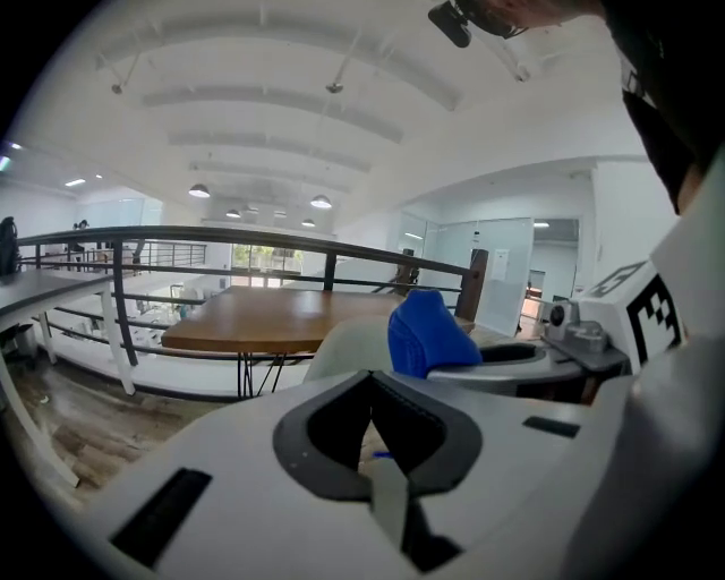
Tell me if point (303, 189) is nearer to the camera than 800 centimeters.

yes

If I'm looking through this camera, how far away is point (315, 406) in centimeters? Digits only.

6

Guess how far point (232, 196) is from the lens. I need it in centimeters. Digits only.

433

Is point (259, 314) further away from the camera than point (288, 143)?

no

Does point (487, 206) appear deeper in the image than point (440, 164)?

yes

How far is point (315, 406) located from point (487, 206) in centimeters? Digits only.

456

